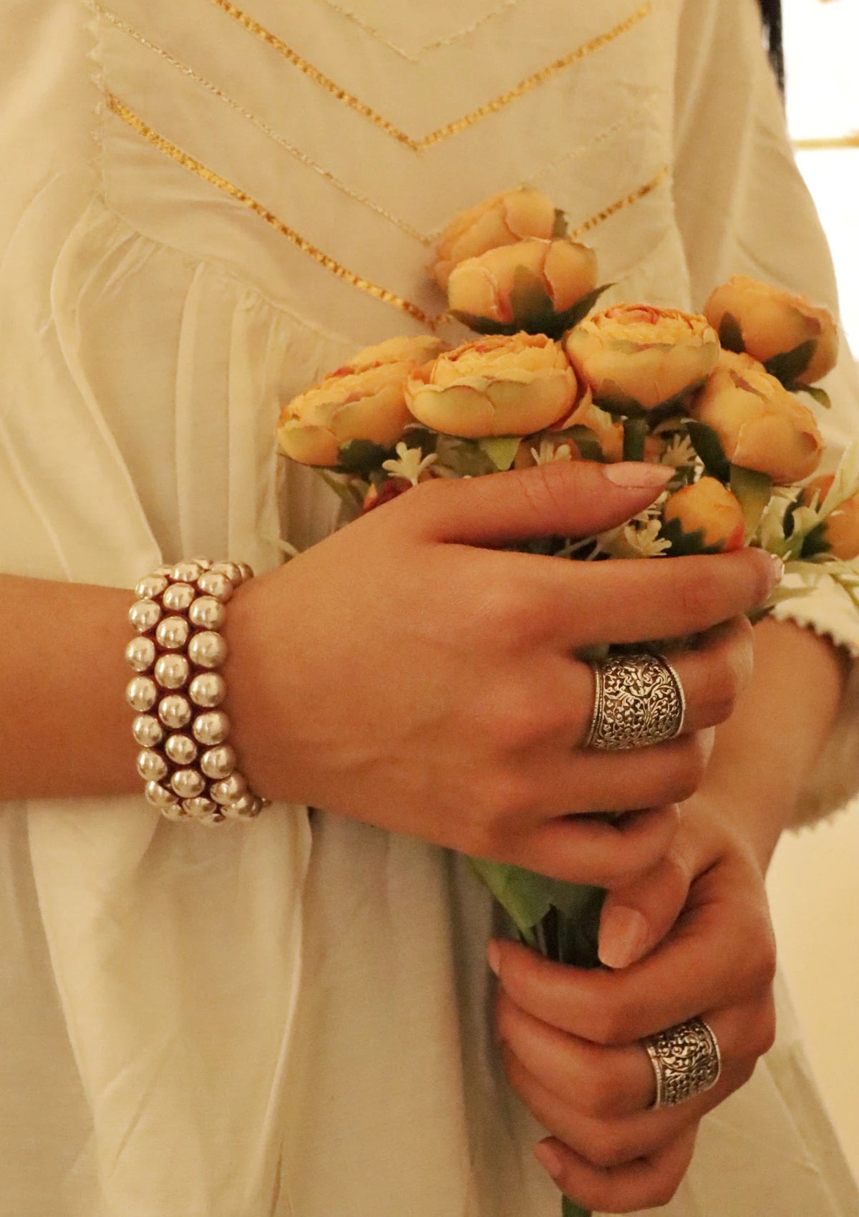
**how far away is the silver ring @ <636, 702> from the camera in this shot**
About 0.333 m.

**checking depth order, the silver beaded bracelet @ <186, 691> or the spot at pixel <378, 299> nearer the camera?**
The silver beaded bracelet @ <186, 691>.

**camera to the spot at pixel <462, 588> longer than camera to the spot at pixel <203, 104>?**
No.

**Estimate depth: the spot at pixel <181, 325>.**
About 0.384 m.

**How far do you reckon the silver beaded bracelet @ <186, 691> is from the silver ring @ <636, 702>?**
About 0.111 m.

**I'd like to know the distance between the spot at pixel <462, 588> and the spot at pixel <378, 299>.**
About 0.128 m.

